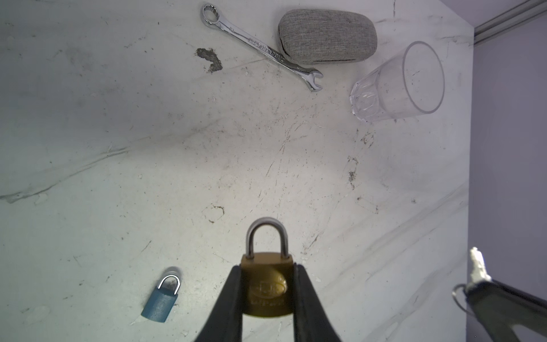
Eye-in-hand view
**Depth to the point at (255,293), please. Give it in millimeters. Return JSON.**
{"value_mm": 75}

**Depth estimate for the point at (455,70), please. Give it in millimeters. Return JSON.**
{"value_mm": 427}

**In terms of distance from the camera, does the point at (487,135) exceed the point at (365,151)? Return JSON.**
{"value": true}

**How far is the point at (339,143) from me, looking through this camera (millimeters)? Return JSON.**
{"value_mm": 297}

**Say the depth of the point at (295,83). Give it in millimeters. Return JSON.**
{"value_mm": 270}

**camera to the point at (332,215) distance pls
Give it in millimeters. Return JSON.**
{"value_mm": 288}

